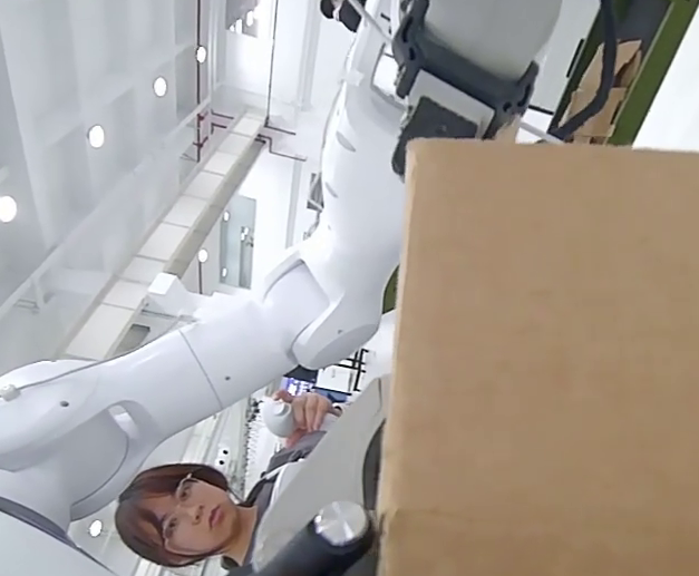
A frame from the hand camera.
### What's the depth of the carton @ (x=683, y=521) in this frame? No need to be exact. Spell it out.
Five centimetres.

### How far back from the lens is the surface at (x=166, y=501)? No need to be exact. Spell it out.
Ninety-four centimetres.

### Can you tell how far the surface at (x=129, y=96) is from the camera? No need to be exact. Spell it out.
Six hundred nine centimetres.

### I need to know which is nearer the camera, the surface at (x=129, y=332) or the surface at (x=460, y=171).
The surface at (x=460, y=171).

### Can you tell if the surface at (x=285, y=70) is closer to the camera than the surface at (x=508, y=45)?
Nope.

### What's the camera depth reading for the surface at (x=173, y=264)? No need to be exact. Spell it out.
Six hundred one centimetres.

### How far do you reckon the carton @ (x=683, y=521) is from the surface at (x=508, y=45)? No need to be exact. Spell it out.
Seventeen centimetres.

